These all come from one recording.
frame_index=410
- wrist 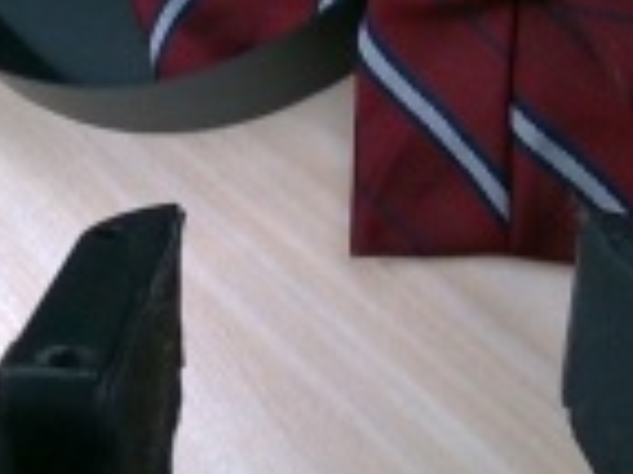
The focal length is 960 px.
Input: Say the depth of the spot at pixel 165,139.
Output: 21.3 cm
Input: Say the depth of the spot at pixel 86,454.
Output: 7.1 cm
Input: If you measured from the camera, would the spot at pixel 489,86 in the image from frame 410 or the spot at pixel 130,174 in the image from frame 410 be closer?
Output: the spot at pixel 489,86 in the image from frame 410
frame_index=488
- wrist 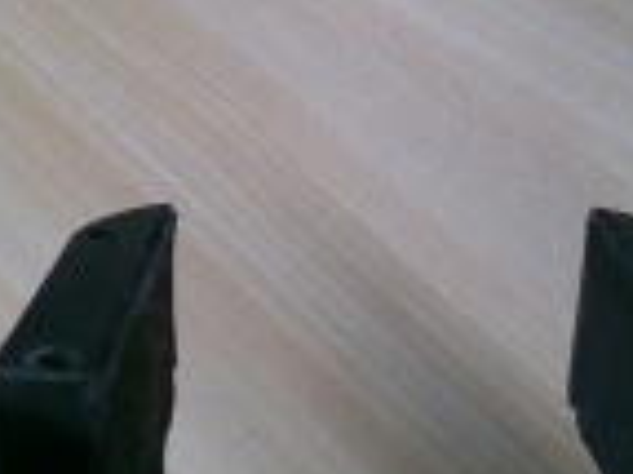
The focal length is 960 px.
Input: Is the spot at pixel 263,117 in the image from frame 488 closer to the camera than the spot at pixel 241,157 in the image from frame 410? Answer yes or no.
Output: yes
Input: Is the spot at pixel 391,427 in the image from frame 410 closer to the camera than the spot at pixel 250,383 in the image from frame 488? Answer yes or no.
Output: no
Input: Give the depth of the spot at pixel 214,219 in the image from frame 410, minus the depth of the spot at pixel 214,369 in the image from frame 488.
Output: 5.3 cm
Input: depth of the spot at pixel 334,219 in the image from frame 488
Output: 15.8 cm
